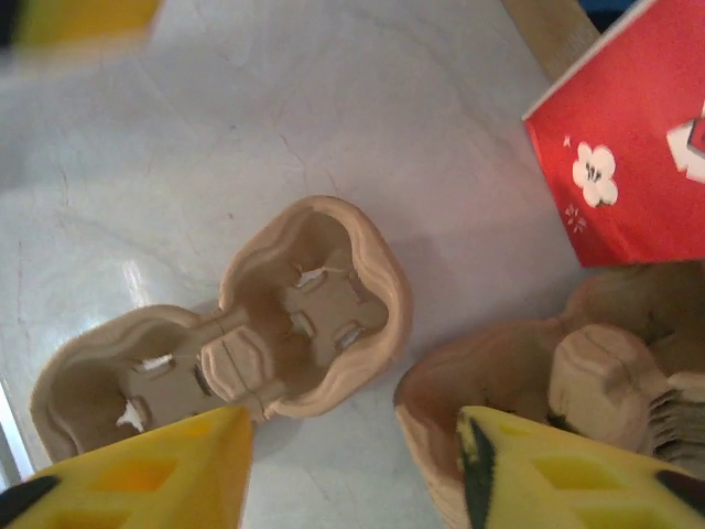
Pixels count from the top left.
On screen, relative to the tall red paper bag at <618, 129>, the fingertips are lower.
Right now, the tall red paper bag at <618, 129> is 0.203 metres from the gripper tips.
